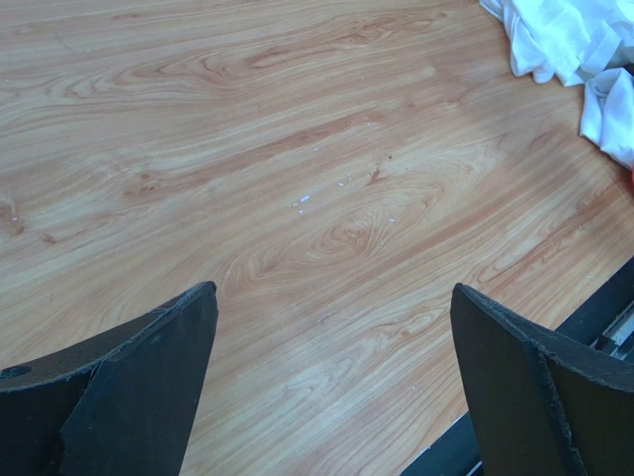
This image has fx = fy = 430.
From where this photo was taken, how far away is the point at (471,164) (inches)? 17.2
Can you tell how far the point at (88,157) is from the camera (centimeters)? 32.7
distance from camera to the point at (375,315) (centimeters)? 33.5
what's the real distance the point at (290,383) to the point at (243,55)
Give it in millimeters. 305
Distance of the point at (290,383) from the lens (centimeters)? 29.6
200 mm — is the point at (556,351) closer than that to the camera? Yep.
